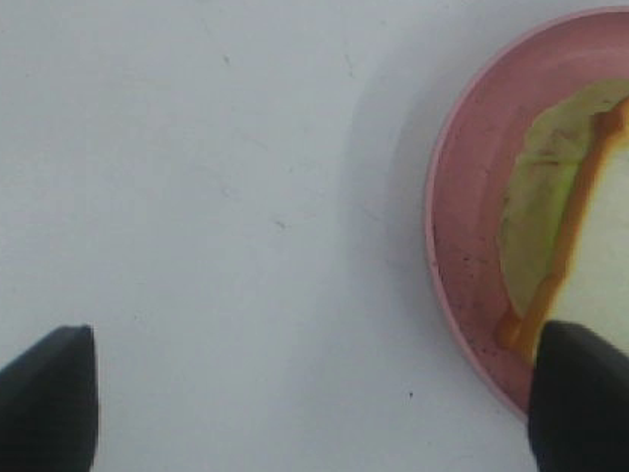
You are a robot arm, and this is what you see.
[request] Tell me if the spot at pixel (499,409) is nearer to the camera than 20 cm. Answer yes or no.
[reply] no
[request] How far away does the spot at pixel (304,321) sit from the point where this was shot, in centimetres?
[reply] 34.9 cm
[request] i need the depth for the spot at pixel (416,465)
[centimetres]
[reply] 34.9 cm
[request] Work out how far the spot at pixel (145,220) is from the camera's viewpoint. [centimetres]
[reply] 34.4 cm
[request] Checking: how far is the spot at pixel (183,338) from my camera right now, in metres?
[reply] 0.341 m
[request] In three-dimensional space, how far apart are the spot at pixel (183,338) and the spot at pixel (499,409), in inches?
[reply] 5.9 in
